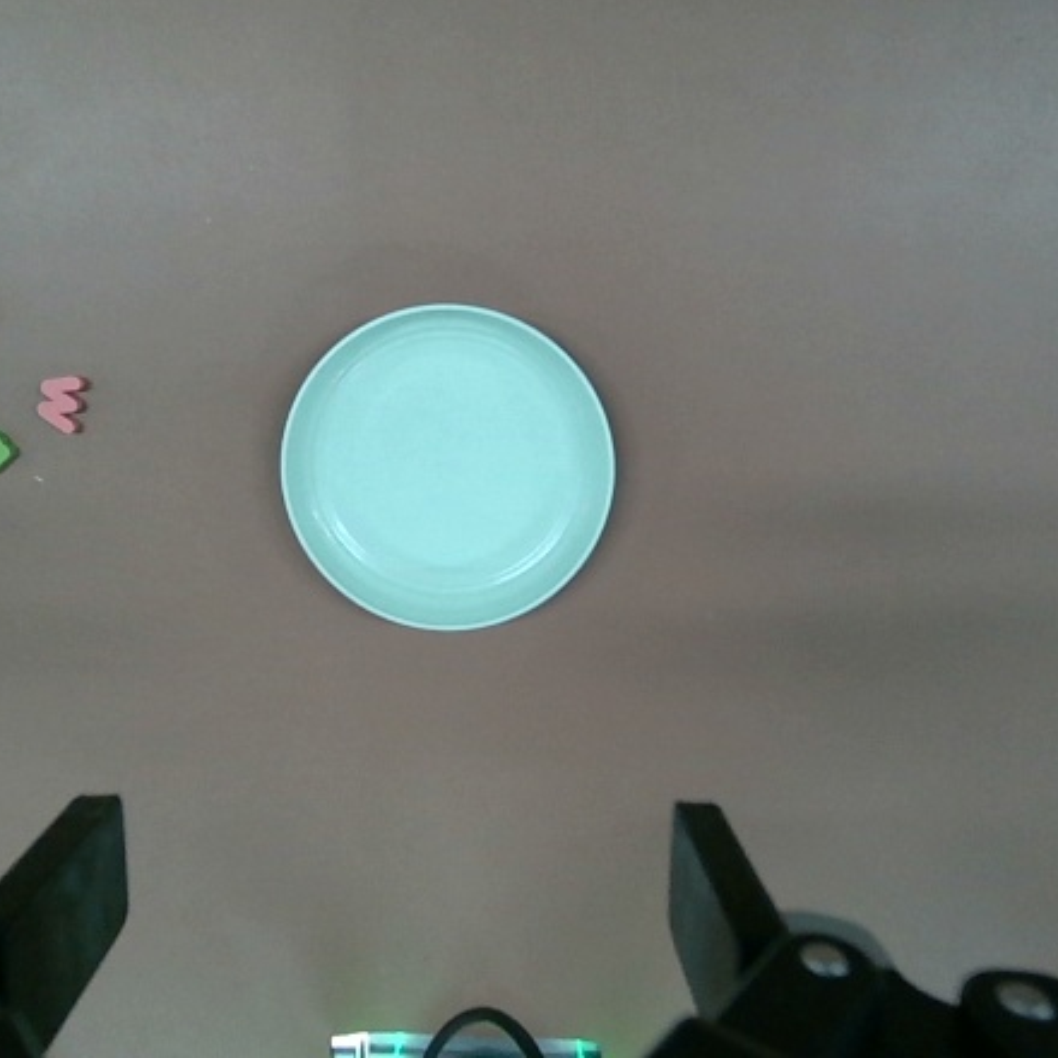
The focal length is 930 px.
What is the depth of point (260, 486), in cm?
58.6
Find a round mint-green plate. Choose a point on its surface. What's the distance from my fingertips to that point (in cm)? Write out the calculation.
Where the fingertips would meet: pixel (406, 823), depth ≈ 16.4 cm
Round mint-green plate: pixel (448, 462), depth ≈ 57.3 cm
Forward = object depth − fingertip depth = 57.3 − 16.4 = 40.9 cm
Right of the fingertips ≈ -0.1 cm
Down from the fingertips ≈ -7.3 cm
Total distance = √(forward² + right² + down²) = √(40.9² + (-0.1)² + (-7.3)²) = 41.5 cm
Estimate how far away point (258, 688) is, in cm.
61.7
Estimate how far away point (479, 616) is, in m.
0.58
